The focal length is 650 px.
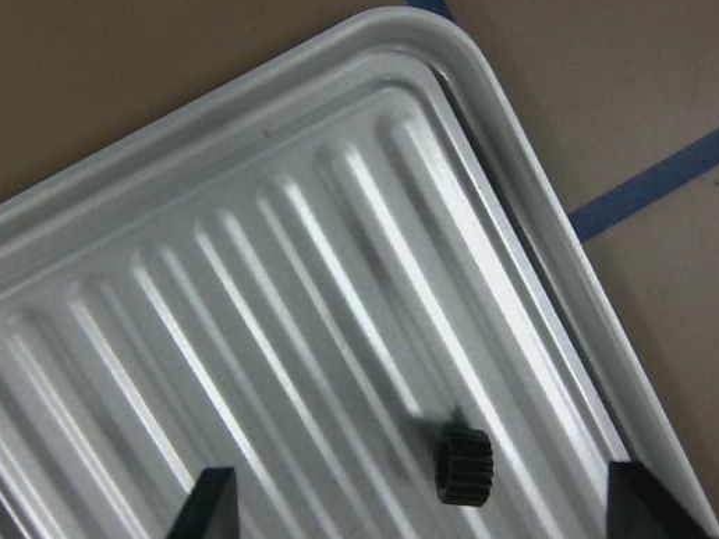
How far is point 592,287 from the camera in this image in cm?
19.3

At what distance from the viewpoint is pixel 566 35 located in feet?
0.631

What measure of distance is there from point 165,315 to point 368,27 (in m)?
0.101

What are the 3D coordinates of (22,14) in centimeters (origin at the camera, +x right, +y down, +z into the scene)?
(-9.4, -7.1, 18.0)

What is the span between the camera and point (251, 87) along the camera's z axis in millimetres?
179

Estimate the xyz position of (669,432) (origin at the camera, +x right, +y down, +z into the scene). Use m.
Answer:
(0.097, 0.051, 0.202)

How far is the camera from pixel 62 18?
181 millimetres

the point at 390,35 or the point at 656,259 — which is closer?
the point at 390,35

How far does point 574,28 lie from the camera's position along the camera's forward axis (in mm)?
192

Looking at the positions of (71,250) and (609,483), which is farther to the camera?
(71,250)

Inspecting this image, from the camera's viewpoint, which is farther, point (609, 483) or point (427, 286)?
point (427, 286)

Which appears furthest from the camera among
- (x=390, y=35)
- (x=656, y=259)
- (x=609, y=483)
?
(x=656, y=259)

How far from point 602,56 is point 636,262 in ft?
0.212

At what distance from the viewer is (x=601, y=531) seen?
213mm

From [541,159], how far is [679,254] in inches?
2.15

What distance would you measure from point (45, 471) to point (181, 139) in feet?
0.347

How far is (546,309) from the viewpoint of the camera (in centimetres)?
20.1

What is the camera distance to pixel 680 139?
199 mm

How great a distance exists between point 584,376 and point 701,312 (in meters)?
0.044

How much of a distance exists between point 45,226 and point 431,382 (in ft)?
0.401

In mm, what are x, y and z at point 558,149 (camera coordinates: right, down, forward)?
(61, -37, 196)

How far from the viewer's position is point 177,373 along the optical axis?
194 millimetres

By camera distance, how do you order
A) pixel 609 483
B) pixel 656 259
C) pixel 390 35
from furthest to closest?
pixel 656 259 > pixel 390 35 > pixel 609 483
